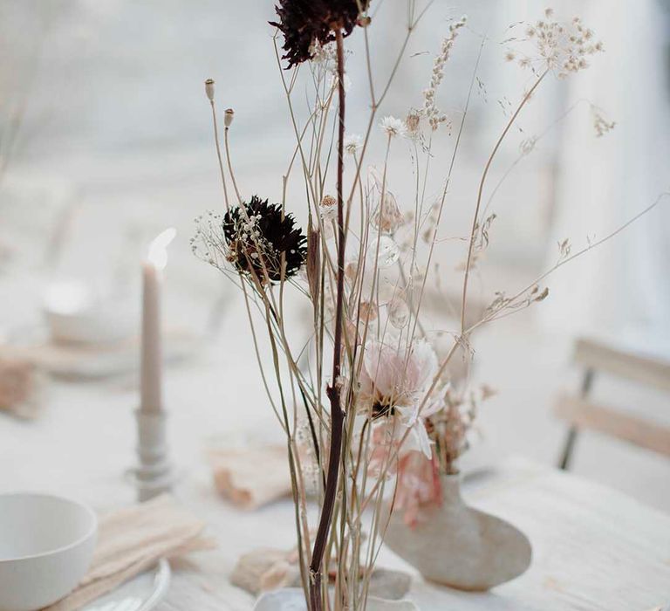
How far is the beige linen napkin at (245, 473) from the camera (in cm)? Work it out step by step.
Edge pixels: (211, 476), (290, 476)
Actual span ≈ 9.6 cm
Span in pixels = 290 - 211 = 79 px
Focal length ≈ 830 px
Depth = focal length * actual span / span in pixels = 830 * 9.6 / 79 = 100.9 cm
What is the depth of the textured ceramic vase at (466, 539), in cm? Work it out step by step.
Edge pixels: (398, 511), (489, 590)
Actual span ≈ 11.4 cm
Span in pixels = sqrt((489 - 398)^2 + (590 - 511)^2) = 121 px
Depth = focal length * actual span / span in pixels = 830 * 11.4 / 121 = 78.2 cm
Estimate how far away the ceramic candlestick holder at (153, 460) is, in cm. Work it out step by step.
Edge pixels: (151, 412), (151, 499)
Actual span ≈ 10.1 cm
Span in pixels = 499 - 412 = 87 px
Depth = focal length * actual span / span in pixels = 830 * 10.1 / 87 = 96.4 cm
